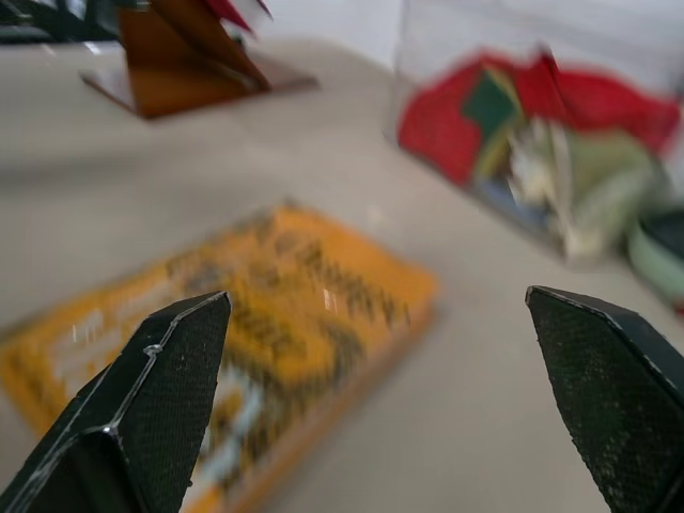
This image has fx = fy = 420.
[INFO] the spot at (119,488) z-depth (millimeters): 58
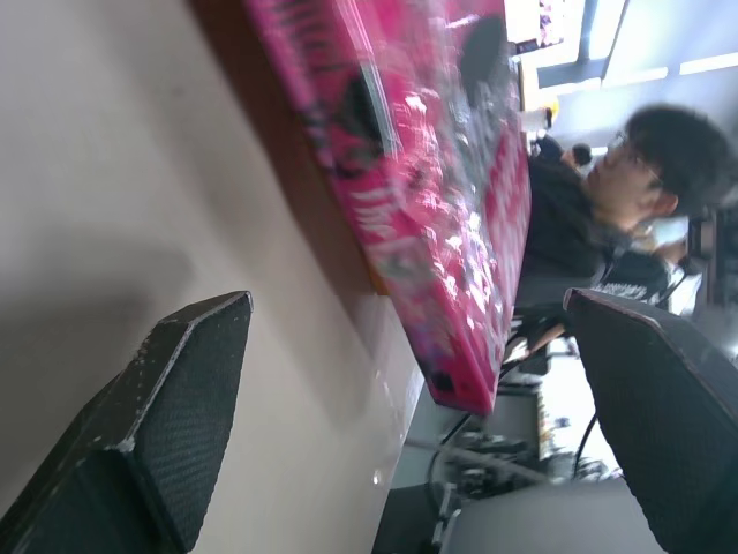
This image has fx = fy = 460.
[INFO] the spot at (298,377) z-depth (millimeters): 144
